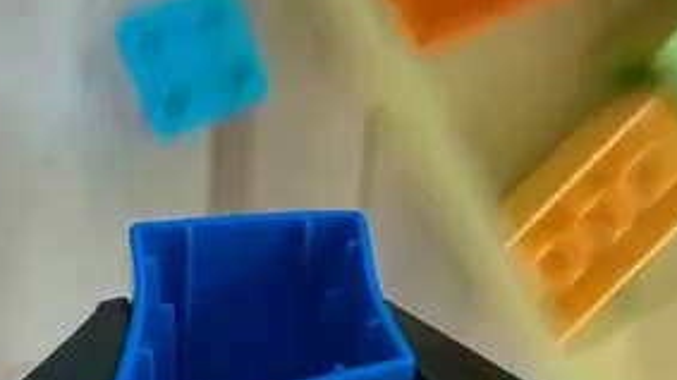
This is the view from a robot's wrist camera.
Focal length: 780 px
closer to camera: the spot at pixel (374, 309) or the spot at pixel (532, 99)?
[A] the spot at pixel (374, 309)
[B] the spot at pixel (532, 99)
[A] the spot at pixel (374, 309)

Report the depth value at the spot at pixel (183, 123).
[A] 2.4in
[B] 1.3in
[C] 4.3in
[D] 7.7in
[D] 7.7in

How far off is the spot at pixel (374, 309) from the blue block @ (261, 362)?
0.8in

how far the spot at pixel (269, 287) from the spot at pixel (72, 101)
[A] 9.8in
[B] 5.0in
[B] 5.0in

How far from the camera would you say the blue block @ (261, 362) is?
[A] 4.2in
[B] 8.9in
[C] 18.7in
[D] 39.4in
[A] 4.2in

